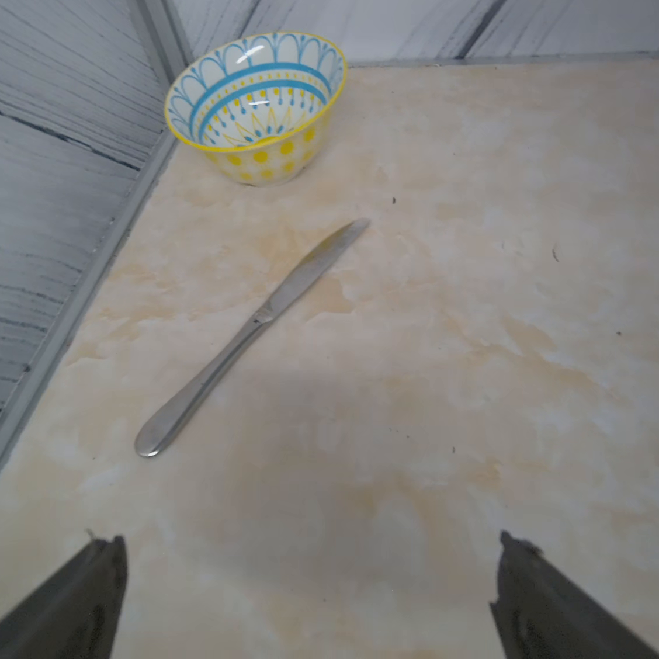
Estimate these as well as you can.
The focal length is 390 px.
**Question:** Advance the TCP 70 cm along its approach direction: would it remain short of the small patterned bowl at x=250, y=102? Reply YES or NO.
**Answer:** NO.

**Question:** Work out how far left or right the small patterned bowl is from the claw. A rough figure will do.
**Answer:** Left 3 cm.

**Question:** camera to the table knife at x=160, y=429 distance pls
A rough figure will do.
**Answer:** Approx. 21 cm.

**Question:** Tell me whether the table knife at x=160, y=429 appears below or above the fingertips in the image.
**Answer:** Above.

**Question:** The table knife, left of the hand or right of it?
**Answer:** Left.

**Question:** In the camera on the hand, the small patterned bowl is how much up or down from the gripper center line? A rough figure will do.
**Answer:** Up 10 cm.

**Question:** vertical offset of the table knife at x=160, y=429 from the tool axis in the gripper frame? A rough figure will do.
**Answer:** Down 5 cm.

